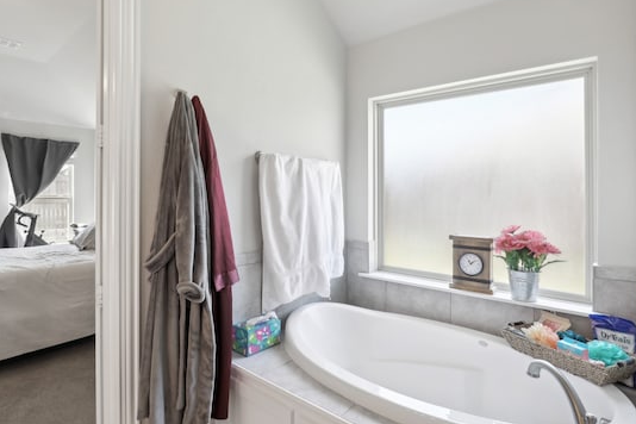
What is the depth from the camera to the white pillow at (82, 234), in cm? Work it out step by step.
Edges: (81, 224), (81, 250)
Actual size across the line of sight ~ 25.5 cm
Size in the image = 250 - 224 = 26 px
Focal length ~ 360 px
Depth = focal length * actual size / size in the image = 360 * 25.5 / 26 = 353.1 cm
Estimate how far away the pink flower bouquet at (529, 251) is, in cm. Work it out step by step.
Edges: (493, 249), (560, 250)
Actual size across the line of sight ~ 33.6 cm
Size in the image = sqrt((560 - 493)**2 + (250 - 249)**2) = 67 px
Depth = focal length * actual size / size in the image = 360 * 33.6 / 67 = 180.5 cm
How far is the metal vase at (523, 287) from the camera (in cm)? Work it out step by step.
Edges: (524, 271), (524, 302)
Actual size across the line of sight ~ 15.8 cm
Size in the image = 302 - 271 = 31 px
Depth = focal length * actual size / size in the image = 360 * 15.8 / 31 = 183.5 cm
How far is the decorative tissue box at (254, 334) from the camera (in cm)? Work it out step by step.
Edges: (233, 344), (281, 325)
Actual size across the line of sight ~ 24.3 cm
Size in the image = sqrt((281 - 233)**2 + (344 - 325)**2) = 52 px
Depth = focal length * actual size / size in the image = 360 * 24.3 / 52 = 168.2 cm
